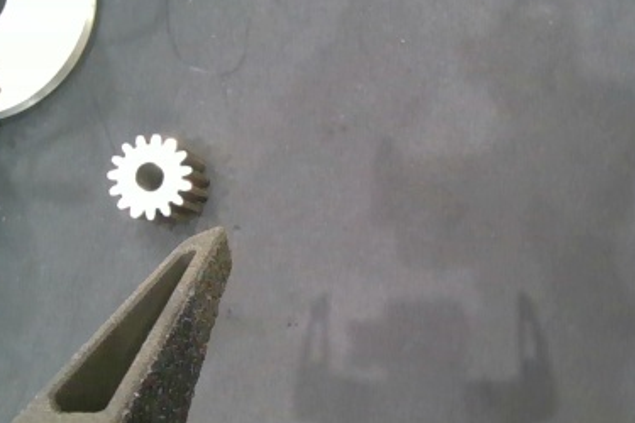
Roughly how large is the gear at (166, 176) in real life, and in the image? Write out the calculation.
Actual size ≈ 4.5 cm
Edge pixels: (109, 176), (204, 176)
Size in the image = 204 - 109 = 95 px
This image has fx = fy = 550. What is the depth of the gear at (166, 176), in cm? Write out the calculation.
Distance = focal length * actual size / size in the image = 550 * 4.5 / 95 = 26.1 cm
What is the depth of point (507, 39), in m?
0.29
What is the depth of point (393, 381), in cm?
28.5
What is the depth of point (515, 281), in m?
0.28
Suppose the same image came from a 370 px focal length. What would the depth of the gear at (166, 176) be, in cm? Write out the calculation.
Distance = focal length * actual size / size in the image = 370 * 4.5 / 95 = 17.5 cm
